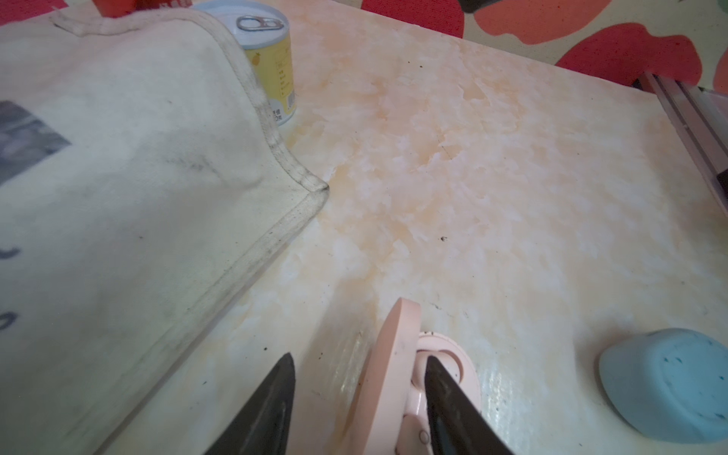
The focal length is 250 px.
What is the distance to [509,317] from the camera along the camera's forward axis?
14.8 centimetres

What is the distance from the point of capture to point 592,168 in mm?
234

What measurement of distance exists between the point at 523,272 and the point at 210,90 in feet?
0.690

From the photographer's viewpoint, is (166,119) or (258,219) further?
(258,219)

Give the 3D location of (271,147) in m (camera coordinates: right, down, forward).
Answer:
(-0.059, -0.047, 0.171)

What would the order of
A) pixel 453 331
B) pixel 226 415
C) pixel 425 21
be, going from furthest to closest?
pixel 425 21 → pixel 453 331 → pixel 226 415

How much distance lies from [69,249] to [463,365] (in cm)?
15.4

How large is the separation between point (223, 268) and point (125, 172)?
0.195ft

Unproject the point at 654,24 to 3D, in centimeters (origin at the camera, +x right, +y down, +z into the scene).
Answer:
(39.5, -24.8, 34.1)

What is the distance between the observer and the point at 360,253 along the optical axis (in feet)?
0.529

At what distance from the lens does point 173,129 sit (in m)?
0.117

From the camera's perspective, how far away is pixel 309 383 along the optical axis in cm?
12.1

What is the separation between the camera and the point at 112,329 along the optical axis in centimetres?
10.5

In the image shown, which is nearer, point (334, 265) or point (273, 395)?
point (273, 395)

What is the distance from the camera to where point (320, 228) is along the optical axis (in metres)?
0.168

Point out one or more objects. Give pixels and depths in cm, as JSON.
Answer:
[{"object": "pink charging case", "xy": [393, 378], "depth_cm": 8.1}]

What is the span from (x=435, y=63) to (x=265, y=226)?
0.964 ft

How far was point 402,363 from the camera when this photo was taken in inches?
3.30
